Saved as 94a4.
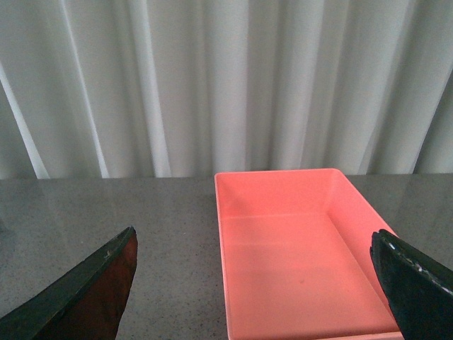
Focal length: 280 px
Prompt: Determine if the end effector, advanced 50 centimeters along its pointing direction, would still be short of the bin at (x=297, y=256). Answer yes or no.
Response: No

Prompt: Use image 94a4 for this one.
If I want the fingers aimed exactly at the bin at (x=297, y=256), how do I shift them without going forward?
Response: Roughly 11.5 centimeters right and 30.2 centimeters down.

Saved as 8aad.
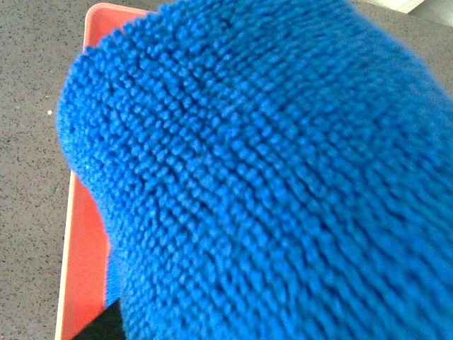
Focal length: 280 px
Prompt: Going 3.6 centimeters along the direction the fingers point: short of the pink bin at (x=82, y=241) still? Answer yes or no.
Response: Yes

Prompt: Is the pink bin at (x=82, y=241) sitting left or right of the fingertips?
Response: The answer is left.

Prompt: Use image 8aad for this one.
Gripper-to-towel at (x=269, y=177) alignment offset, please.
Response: About 0.2 centimeters right and 3.8 centimeters up.

